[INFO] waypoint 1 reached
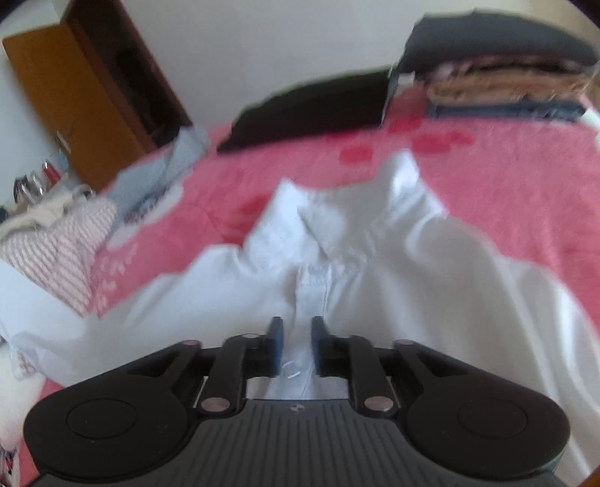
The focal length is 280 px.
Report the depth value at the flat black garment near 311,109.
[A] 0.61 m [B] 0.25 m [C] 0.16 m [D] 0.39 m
D
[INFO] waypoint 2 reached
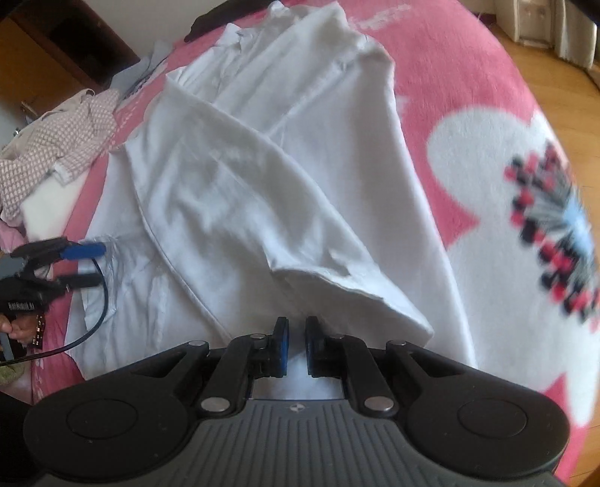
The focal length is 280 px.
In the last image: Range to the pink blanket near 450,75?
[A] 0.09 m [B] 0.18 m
B
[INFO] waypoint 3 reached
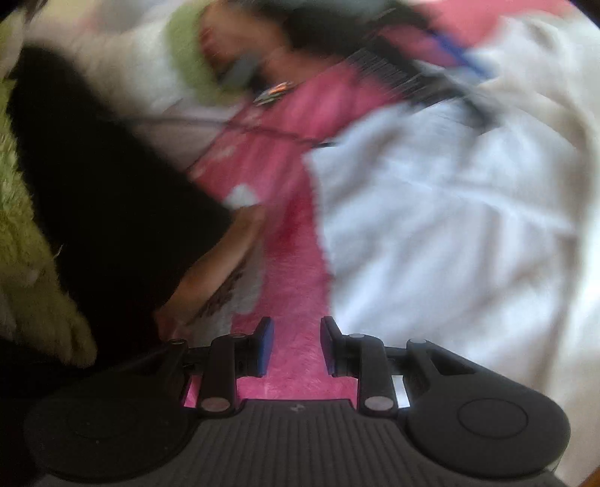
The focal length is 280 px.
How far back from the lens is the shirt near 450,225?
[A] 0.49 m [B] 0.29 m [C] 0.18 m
C
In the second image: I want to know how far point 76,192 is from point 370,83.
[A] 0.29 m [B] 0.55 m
B
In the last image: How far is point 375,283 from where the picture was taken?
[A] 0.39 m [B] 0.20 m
B
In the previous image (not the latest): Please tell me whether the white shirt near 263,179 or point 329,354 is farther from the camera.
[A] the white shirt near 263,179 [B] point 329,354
A
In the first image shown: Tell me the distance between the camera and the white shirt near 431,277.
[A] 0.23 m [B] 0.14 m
B
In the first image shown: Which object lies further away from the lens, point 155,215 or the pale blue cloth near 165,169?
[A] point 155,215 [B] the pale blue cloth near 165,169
B
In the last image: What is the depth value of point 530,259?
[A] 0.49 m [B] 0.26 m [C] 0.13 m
C
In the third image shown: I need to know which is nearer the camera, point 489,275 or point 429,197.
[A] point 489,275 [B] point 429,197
A
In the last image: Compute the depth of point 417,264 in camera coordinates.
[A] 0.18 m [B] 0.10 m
A
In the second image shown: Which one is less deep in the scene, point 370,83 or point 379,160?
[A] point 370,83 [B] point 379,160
B
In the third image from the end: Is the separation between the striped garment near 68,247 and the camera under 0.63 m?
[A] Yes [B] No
A
